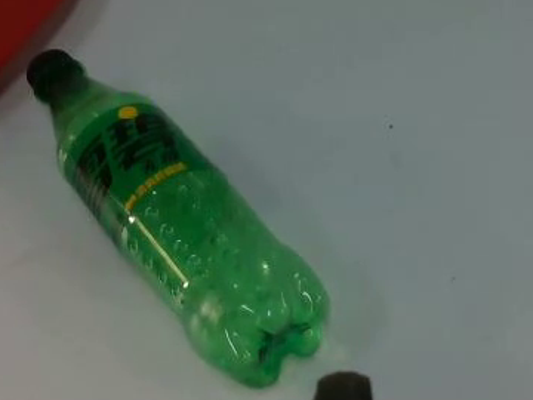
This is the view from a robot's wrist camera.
<question>In this image, is the black cap at (52, 68) narrower than 4cm?</question>
<answer>Yes</answer>
<question>In the real world, how wide is the bottle? [centimeters] A rough figure will do.</question>
<answer>I'd say 6cm.</answer>
<question>how far away is the black cap at (52, 68) from the camera in this shot
[centimeters] A rough figure will do.</question>
<answer>52cm or so.</answer>
